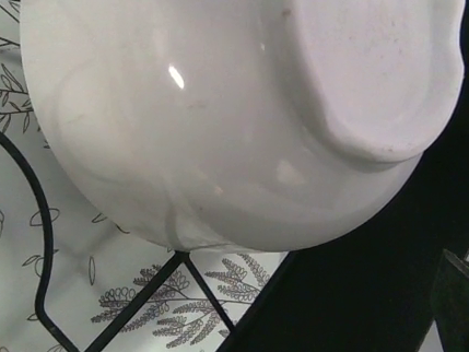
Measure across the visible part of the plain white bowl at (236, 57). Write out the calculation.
Real span ≈ 9.5 cm
Opposite edges: (23, 61), (462, 61)
Span in the image = 462 − 23 = 439 px
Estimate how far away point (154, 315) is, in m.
0.15
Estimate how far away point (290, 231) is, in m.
0.09
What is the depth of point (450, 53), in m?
0.10
